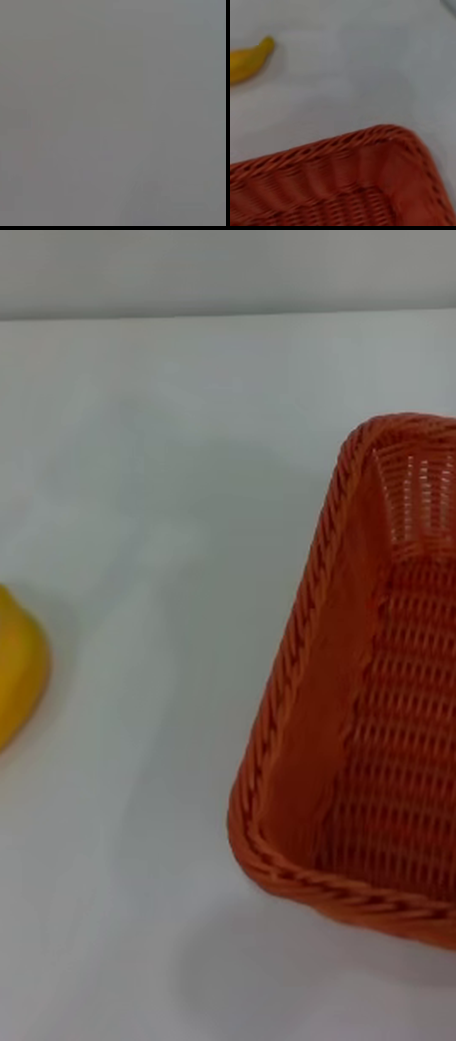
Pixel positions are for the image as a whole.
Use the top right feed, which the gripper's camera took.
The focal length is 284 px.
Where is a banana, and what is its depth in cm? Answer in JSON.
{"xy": [247, 61], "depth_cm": 38.7}
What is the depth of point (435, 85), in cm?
40.0
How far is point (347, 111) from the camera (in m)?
0.39
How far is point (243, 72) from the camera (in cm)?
38.6
